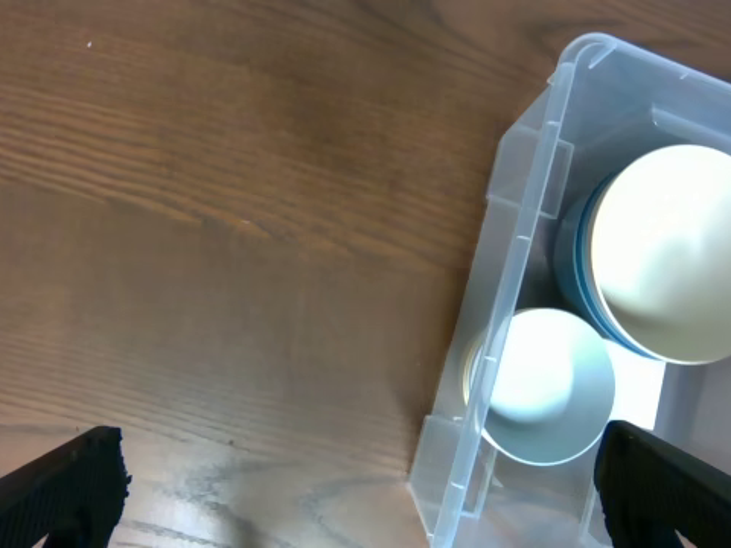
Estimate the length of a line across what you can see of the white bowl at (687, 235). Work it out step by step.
Physical size ≈ 16.8 cm
Edge pixels: (687, 145), (687, 363)
Size in pixels = 363 - 145 = 218 px
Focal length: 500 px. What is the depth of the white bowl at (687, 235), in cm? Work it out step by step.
Depth = focal length · physical size / size in pixels = 500 · 16.8 / 218 = 38.5 cm
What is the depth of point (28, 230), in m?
0.396
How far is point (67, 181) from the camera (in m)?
0.403
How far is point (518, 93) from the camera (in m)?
0.479
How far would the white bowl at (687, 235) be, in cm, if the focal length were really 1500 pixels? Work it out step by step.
Depth = focal length · physical size / size in pixels = 1500 · 16.8 / 218 = 115.6 cm
